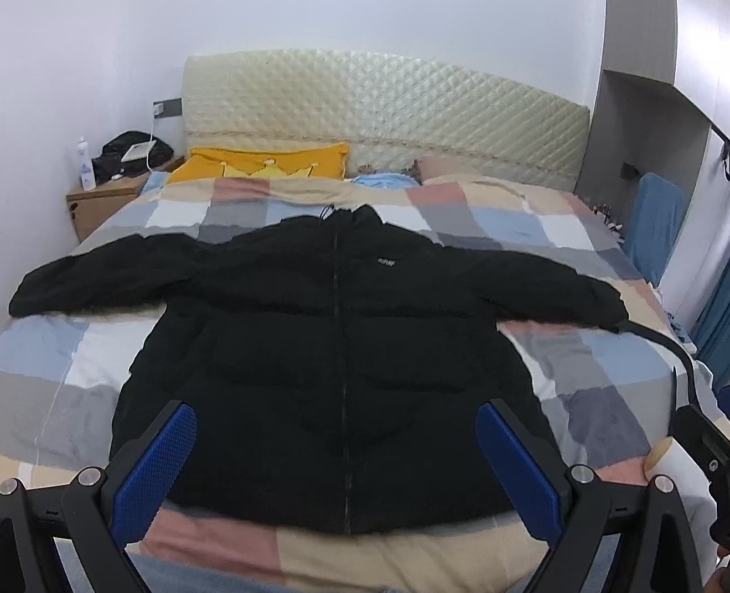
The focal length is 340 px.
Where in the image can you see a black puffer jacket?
(331, 338)

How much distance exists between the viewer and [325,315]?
0.530m

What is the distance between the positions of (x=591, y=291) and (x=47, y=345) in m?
1.141

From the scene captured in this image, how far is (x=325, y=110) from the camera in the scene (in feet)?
3.803

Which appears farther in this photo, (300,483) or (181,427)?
(300,483)

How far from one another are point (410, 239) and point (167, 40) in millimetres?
1401

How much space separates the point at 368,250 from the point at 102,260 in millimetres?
549

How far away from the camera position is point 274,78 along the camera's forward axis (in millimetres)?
1074

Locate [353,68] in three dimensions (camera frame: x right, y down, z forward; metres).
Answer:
(-0.027, -0.863, 1.078)

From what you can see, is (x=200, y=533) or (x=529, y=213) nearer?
(x=200, y=533)

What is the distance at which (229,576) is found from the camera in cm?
22.0

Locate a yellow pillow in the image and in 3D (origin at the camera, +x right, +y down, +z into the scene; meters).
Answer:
(265,164), at (-0.335, -0.458, 1.069)

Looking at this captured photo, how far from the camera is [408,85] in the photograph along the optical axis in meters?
1.120

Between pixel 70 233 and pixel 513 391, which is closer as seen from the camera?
pixel 513 391

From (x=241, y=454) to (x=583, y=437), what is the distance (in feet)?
1.559

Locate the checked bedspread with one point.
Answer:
(38,388)

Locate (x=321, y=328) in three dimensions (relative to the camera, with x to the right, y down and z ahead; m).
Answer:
(-0.063, 0.048, 0.496)

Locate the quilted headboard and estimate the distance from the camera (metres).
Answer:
(387,105), 1.165 metres

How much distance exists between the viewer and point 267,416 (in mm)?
343

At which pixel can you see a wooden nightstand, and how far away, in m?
(104, 199), 0.992 m

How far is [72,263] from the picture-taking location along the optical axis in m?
0.523

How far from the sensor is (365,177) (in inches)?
46.97
